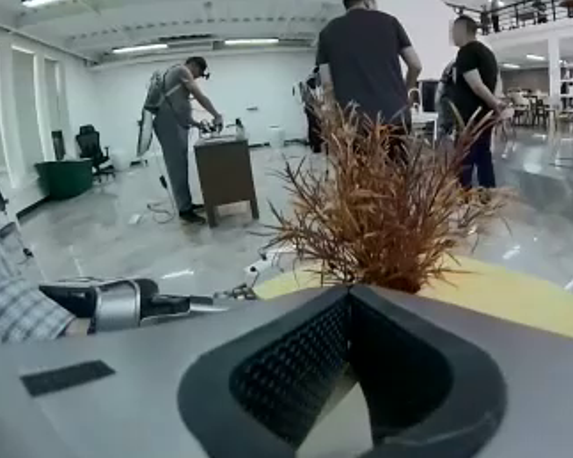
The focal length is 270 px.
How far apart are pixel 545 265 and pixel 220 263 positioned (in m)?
2.07

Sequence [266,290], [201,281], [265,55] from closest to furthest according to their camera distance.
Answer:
[266,290]
[201,281]
[265,55]

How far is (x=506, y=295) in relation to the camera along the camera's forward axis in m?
0.28

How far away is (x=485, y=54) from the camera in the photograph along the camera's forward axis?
1.16 m

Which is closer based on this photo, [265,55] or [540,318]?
[540,318]

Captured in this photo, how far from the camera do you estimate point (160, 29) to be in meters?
4.22

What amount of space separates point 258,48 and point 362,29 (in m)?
4.49

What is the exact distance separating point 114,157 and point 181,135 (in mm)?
4122

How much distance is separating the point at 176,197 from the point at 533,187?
10.860ft

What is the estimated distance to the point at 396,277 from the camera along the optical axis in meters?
0.25

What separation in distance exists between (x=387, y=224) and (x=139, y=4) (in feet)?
14.85

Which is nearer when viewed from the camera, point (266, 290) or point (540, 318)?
point (540, 318)

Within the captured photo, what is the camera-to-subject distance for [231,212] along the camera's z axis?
2793 mm

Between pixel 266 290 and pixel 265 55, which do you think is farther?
pixel 265 55

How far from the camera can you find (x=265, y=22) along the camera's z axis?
409.9 centimetres

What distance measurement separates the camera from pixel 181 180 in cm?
263.3

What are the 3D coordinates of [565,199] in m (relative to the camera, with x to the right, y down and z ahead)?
(2.135, -0.094, 1.404)

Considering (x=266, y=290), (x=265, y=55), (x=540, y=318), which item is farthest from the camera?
(x=265, y=55)

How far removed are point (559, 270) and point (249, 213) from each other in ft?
8.25

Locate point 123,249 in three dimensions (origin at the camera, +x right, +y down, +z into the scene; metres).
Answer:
(-1.418, 0.223, 2.317)

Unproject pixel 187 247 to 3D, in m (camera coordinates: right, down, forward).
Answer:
(-0.794, 0.163, 2.214)

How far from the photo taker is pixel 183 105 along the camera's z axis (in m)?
2.37

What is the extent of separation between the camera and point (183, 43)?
15.273 ft
